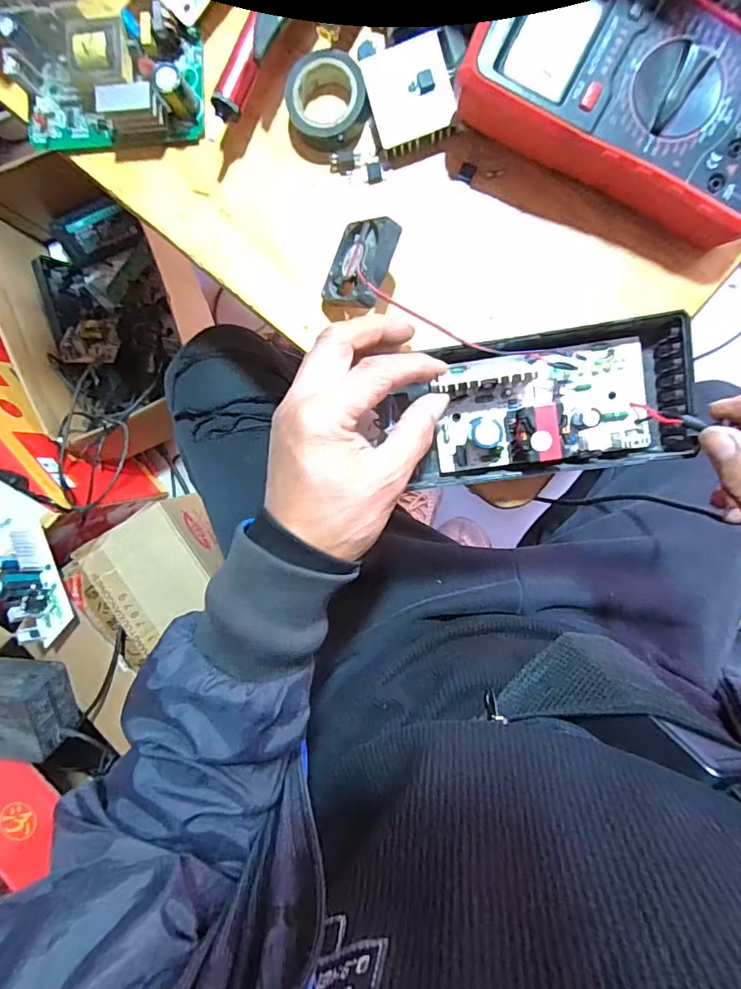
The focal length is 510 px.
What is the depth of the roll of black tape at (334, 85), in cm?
31.4
